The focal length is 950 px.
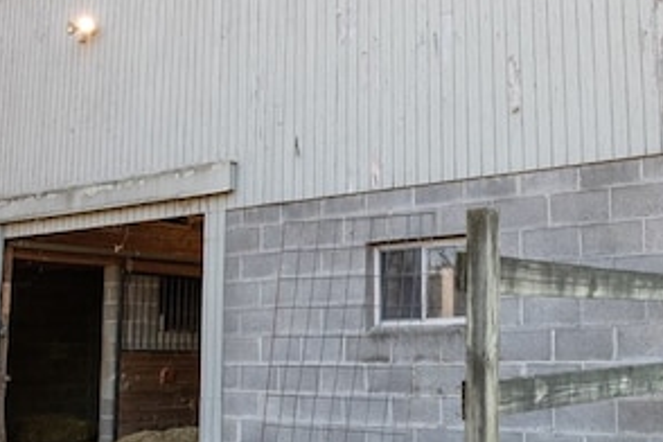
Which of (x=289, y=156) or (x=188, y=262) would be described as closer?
(x=289, y=156)

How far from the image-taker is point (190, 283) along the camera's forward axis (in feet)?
45.0

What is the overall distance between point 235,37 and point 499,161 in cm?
337

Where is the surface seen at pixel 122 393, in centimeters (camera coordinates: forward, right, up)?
(1262, -260, -218)

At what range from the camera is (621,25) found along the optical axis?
6.43 m

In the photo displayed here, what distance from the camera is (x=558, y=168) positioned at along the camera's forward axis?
666 centimetres

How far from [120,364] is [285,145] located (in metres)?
5.24

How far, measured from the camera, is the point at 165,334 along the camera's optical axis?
13245 mm

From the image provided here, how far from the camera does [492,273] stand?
413 centimetres

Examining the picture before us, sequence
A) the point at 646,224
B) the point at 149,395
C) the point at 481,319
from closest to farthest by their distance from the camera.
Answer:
1. the point at 481,319
2. the point at 646,224
3. the point at 149,395

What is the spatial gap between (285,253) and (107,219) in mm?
2662

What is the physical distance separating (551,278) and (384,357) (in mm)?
3286

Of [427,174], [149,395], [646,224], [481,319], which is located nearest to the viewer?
[481,319]

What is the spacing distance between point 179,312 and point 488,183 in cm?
739

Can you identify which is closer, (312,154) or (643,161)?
(643,161)

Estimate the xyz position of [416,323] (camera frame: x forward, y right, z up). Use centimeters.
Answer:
(747, 67, -81)

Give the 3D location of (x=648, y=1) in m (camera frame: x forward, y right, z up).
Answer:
(6.31, 2.18, 1.52)

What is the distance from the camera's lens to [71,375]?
14.8 m

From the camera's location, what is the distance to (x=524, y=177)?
6851 millimetres

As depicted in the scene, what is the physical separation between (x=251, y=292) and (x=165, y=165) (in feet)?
5.86

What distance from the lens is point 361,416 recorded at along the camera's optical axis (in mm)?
7695

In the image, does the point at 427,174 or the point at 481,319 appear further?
the point at 427,174

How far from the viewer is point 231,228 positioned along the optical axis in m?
9.03
